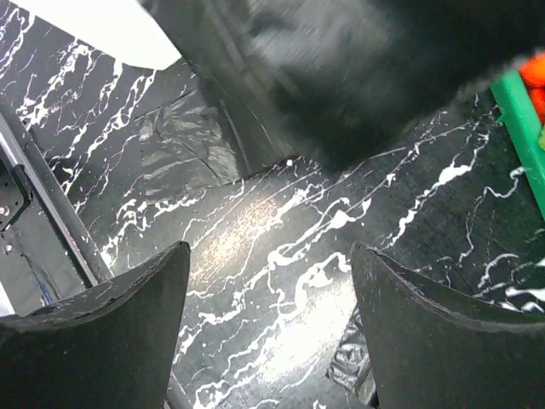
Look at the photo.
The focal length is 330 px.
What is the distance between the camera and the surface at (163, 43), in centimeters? 38.8 cm
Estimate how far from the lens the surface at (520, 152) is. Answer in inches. 10.8 in
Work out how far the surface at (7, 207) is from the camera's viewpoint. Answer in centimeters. 47.9 cm
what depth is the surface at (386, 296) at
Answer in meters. 0.104 m
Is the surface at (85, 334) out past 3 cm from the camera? yes
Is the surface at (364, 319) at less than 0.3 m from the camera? yes
